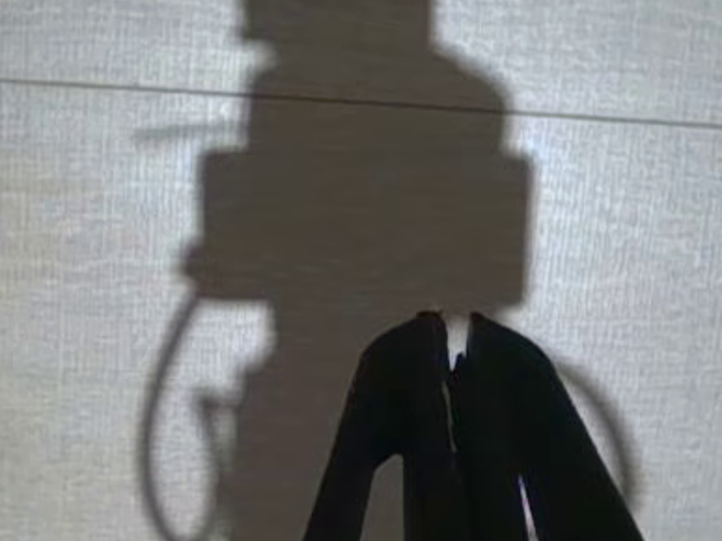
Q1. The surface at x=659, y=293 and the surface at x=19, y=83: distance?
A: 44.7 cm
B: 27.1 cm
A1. B: 27.1 cm

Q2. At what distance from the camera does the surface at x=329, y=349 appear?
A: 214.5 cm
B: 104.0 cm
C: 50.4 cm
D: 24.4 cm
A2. C: 50.4 cm

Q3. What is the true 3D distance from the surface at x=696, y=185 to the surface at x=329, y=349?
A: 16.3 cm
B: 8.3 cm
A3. A: 16.3 cm

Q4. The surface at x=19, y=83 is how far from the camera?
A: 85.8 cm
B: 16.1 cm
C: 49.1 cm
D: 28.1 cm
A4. C: 49.1 cm

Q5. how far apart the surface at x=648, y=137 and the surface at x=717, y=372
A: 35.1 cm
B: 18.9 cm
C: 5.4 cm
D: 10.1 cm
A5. D: 10.1 cm

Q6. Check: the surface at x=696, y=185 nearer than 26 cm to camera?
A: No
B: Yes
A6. A: No

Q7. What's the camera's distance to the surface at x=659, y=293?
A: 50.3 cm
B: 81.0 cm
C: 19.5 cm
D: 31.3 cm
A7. A: 50.3 cm

